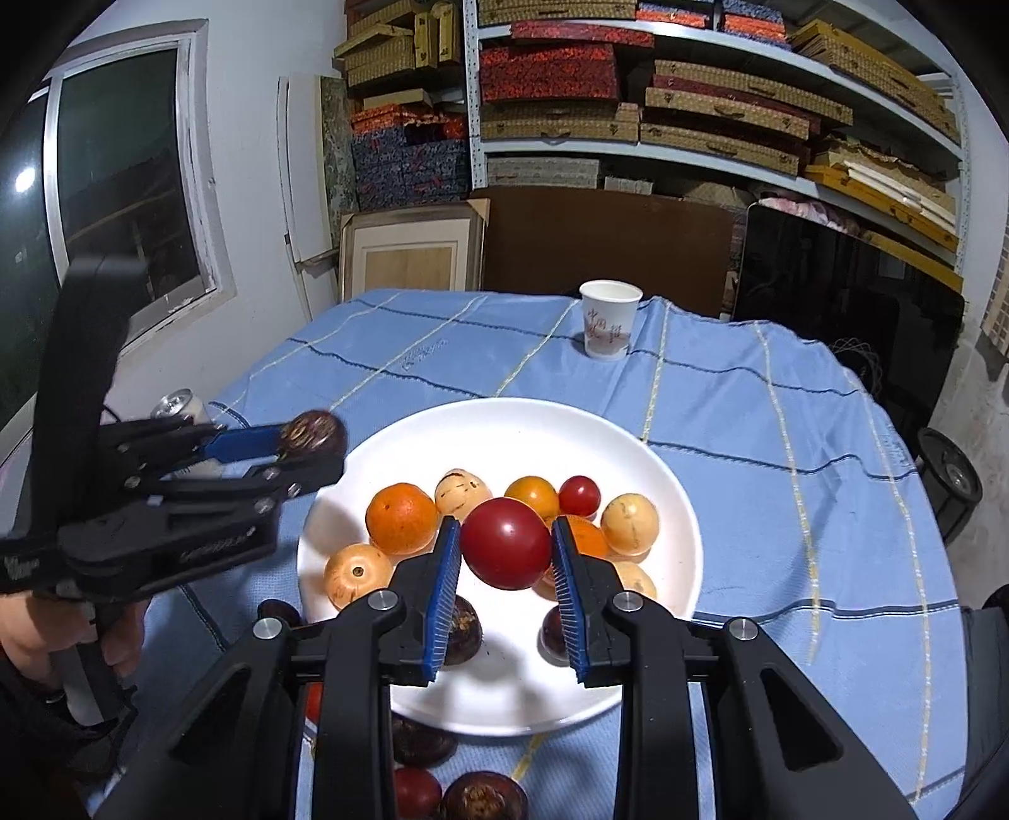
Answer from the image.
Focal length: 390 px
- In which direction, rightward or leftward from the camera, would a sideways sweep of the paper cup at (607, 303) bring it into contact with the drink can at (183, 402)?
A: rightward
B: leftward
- B
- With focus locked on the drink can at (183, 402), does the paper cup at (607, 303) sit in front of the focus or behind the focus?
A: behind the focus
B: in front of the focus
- A
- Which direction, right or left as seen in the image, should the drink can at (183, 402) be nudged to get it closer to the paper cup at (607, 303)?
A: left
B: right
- B
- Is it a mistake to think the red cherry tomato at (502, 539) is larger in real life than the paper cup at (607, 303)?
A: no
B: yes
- B
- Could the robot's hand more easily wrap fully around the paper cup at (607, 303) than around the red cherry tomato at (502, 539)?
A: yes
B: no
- B
